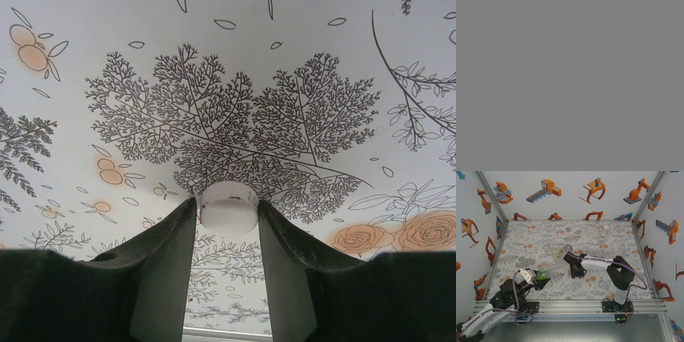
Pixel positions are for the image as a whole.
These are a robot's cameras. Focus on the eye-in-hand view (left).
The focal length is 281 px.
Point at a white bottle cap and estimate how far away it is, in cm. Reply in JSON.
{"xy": [227, 208], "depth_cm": 13.4}
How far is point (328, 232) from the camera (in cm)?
16.1
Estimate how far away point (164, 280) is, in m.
0.078
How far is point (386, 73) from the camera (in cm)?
10.5
